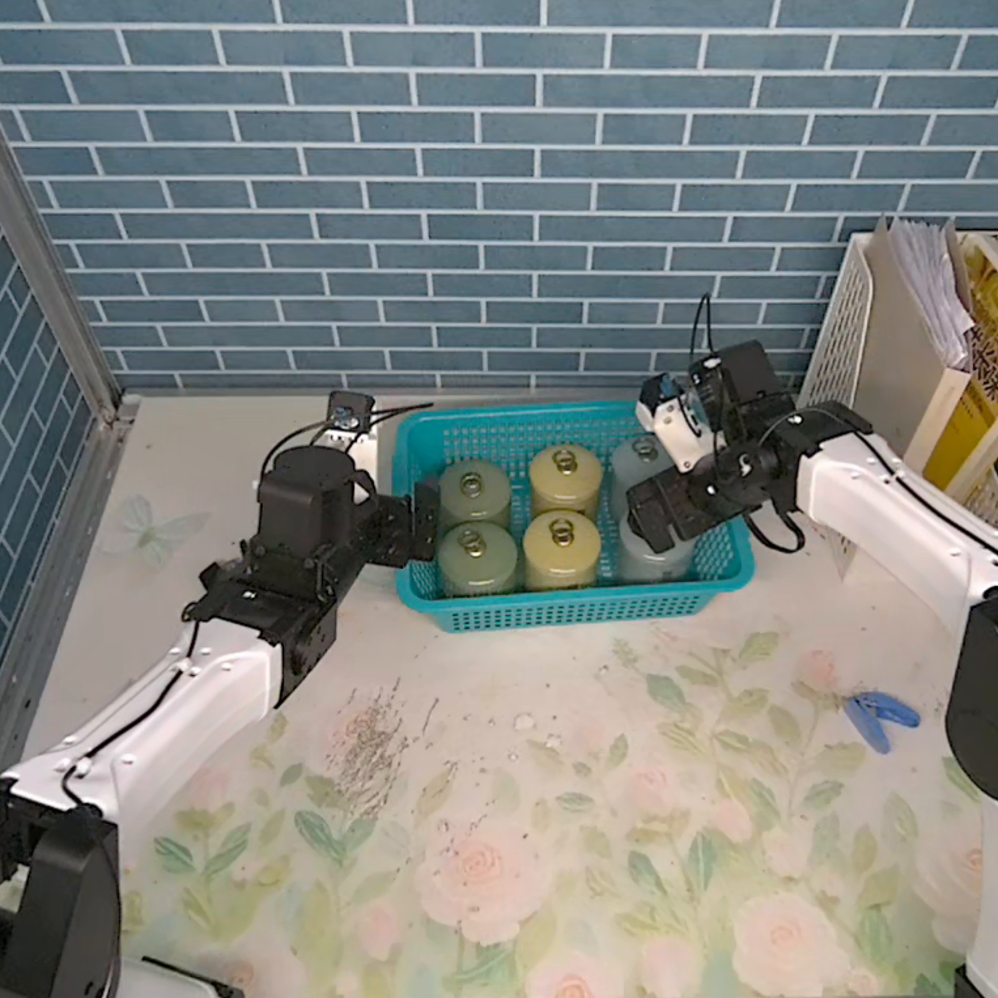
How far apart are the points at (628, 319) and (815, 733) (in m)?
0.531
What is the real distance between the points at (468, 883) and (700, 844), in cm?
21.2
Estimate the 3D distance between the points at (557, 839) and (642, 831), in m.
0.078
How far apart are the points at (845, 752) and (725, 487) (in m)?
0.320
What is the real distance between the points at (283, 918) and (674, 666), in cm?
43.9
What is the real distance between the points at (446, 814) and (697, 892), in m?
0.236
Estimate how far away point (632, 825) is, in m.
0.889
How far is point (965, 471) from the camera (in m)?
1.035
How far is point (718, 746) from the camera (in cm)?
93.9
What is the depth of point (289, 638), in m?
0.622
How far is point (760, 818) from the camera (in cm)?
89.1
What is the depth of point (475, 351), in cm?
122.8
